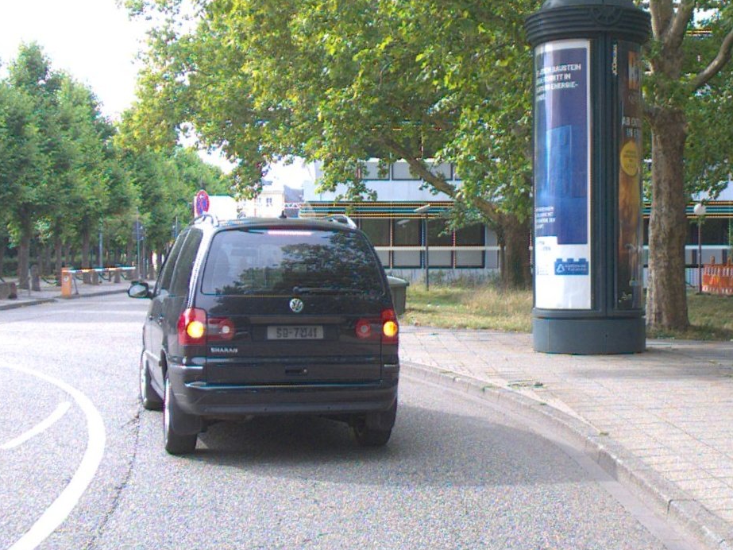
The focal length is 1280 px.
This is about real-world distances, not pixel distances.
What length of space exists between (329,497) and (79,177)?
165 feet

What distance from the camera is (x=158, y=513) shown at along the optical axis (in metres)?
7.62

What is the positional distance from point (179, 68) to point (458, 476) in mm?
30033

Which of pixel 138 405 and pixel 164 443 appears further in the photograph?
pixel 138 405

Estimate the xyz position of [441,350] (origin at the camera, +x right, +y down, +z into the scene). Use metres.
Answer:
(1.05, 0.99, 17.69)

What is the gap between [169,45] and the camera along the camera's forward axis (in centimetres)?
3787

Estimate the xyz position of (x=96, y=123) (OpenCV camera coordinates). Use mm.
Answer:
(-14602, -7806, 69908)

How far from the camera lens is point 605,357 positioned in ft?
53.3

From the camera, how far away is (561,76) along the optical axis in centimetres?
1701

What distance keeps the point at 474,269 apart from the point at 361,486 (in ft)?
157

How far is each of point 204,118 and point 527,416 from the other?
31.1 m

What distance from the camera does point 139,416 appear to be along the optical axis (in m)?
12.1

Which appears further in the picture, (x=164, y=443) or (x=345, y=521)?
(x=164, y=443)

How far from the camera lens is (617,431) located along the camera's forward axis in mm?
9950

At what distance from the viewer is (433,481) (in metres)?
8.67

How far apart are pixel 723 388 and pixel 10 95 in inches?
1652

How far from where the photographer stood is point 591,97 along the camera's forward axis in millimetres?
16777

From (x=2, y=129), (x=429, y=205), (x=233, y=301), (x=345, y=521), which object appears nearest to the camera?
(x=345, y=521)

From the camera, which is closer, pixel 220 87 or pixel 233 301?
pixel 233 301

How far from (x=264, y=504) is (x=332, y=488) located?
632mm

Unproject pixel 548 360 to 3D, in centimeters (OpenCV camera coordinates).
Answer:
(226, 101, 1590)

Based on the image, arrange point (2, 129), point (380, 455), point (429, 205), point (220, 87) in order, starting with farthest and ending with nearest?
point (429, 205) > point (2, 129) > point (220, 87) > point (380, 455)

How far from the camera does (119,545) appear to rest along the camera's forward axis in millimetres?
6765
